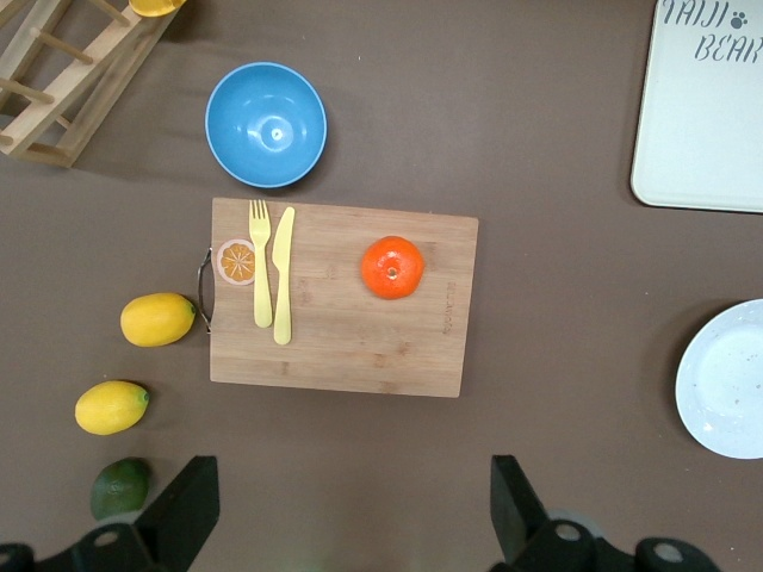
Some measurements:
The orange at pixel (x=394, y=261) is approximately 2.8 inches in width.
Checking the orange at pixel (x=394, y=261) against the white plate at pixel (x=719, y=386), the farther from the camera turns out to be the white plate.
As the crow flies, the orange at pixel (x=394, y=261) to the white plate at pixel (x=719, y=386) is 19.1 inches.
